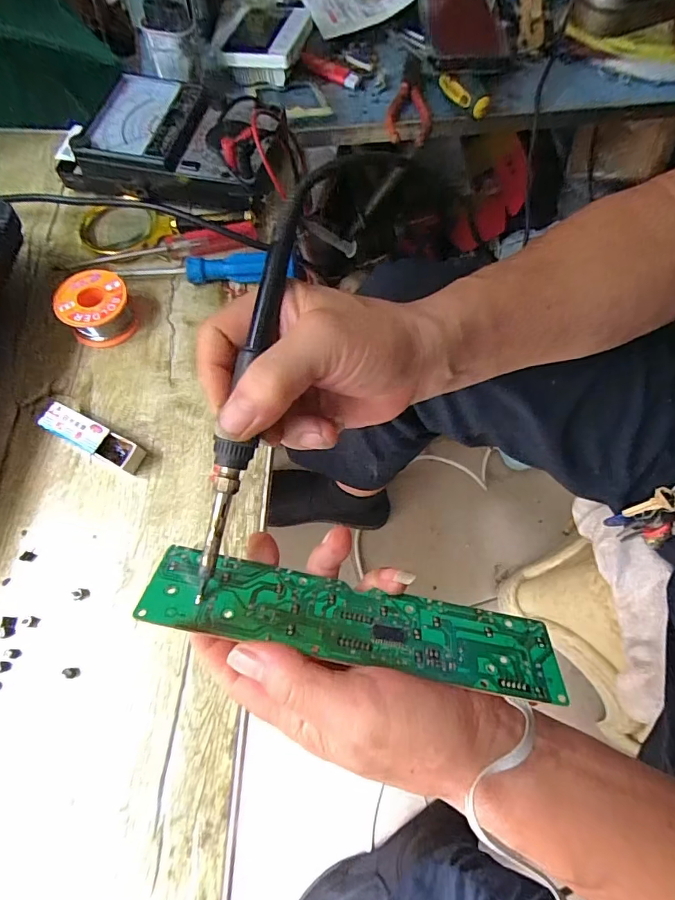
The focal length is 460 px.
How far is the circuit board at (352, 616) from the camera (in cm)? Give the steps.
Edges: (149, 581), (559, 668)
Real size parallel to the image plane ~ 21.2 cm
Size in the image = sqrt((559 - 149)**2 + (668 - 581)**2) = 419 px
Depth = focal length * real size / size in the image = 460 * 21.2 / 419 = 23.3 cm
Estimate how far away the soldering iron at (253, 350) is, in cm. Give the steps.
Edges: (326, 164), (196, 603)
Real size parallel to the image plane ~ 22.8 cm
Size in the image = sqrt((326 - 196)**2 + (603 - 164)**2) = 458 px
Depth = focal length * real size / size in the image = 460 * 22.8 / 458 = 22.9 cm
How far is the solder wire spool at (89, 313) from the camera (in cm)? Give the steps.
Edges: (52, 308), (133, 308)
Real size parallel to the image plane ~ 6.4 cm
Size in the image = 133 - 52 = 81 px
Depth = focal length * real size / size in the image = 460 * 6.4 / 81 = 36.3 cm
